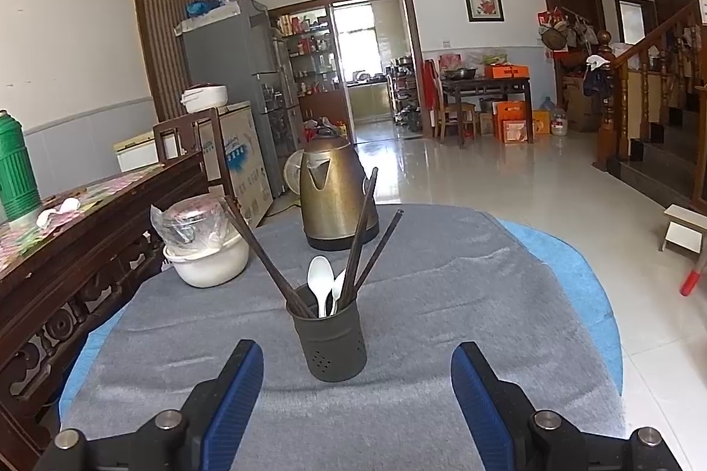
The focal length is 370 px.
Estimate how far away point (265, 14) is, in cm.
288.8
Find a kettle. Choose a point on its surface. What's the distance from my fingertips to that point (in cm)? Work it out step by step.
Where the fingertips would meet: at (355, 348), depth ≈ 12.9 cm
Kettle: at (332, 198), depth ≈ 68.2 cm
Ahead = object depth − fingertip depth = 68.2 − 12.9 = 55.3 cm
Right of the fingertips ≈ -3.7 cm
Down from the fingertips ≈ -12.3 cm
Straight-line distance = √(ahead² + right² + down²) = √(55.3² + (-3.7)² + (-12.3)²) = 56.8 cm
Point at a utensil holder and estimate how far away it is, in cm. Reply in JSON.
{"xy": [331, 346], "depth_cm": 39.0}
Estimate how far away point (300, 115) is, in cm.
394.8
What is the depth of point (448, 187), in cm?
267.5
